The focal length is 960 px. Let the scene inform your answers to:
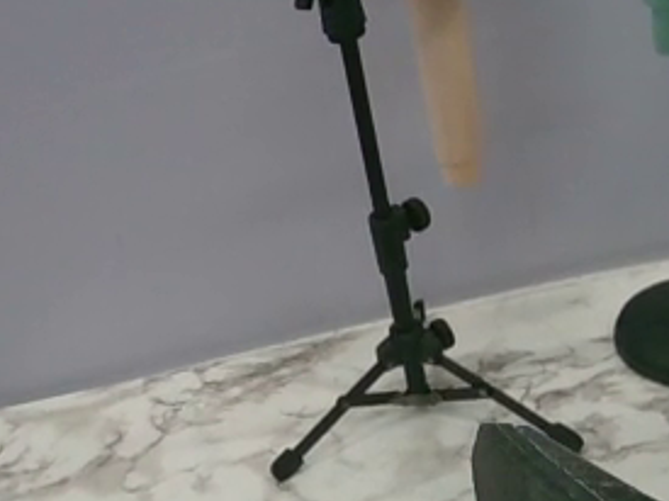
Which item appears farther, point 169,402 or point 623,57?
point 169,402

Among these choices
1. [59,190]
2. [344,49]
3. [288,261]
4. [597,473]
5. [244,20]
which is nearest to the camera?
[597,473]

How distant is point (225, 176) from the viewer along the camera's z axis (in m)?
0.70

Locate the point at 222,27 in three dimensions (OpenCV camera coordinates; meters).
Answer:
(-0.076, -0.148, 0.647)

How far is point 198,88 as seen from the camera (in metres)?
0.67

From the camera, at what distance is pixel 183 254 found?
2.397ft

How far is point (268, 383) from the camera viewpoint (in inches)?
28.69

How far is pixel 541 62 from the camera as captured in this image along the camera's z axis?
678mm

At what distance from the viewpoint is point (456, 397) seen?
63.8 cm

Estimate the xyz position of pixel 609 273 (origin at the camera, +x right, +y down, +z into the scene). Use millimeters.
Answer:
(210, 19, 756)

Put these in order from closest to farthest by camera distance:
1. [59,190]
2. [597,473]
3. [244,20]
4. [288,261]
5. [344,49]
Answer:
[597,473] < [344,49] < [244,20] < [59,190] < [288,261]

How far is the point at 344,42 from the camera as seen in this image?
525 millimetres

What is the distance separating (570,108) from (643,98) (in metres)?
0.05

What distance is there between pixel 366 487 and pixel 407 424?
0.06 m

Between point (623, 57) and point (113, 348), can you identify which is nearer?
point (623, 57)

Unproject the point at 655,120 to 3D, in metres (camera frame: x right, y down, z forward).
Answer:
(0.227, -0.091, 0.709)

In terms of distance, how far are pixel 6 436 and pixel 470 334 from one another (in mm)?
376

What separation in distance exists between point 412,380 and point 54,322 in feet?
0.98

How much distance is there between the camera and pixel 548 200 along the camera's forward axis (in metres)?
0.73

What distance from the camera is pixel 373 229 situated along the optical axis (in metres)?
0.59

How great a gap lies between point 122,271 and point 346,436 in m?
0.22

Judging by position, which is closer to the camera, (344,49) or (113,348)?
(344,49)

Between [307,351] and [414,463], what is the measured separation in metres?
0.16
